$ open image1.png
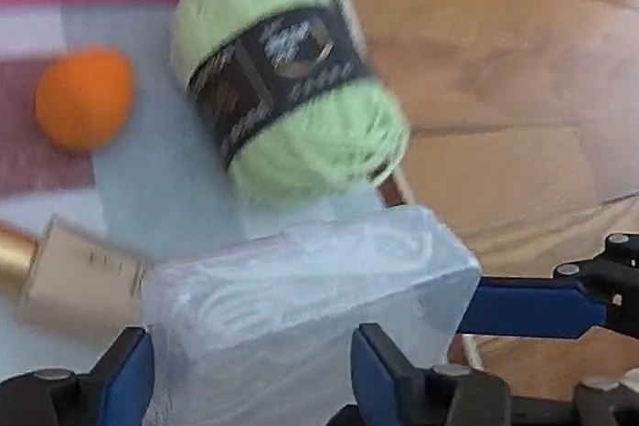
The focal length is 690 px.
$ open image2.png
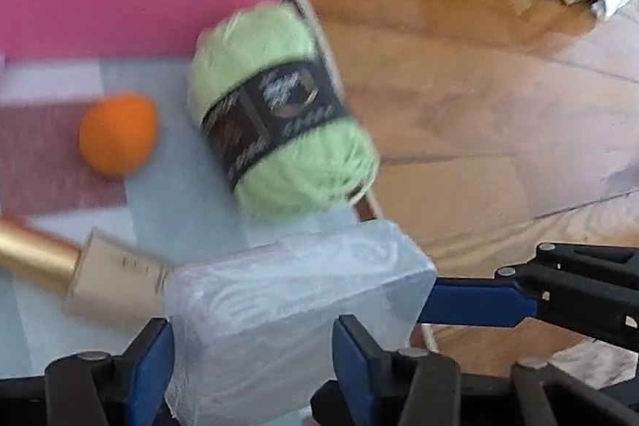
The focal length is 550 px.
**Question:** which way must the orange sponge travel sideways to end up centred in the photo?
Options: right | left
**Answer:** right

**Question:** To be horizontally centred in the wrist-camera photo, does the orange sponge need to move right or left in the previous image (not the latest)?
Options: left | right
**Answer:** right

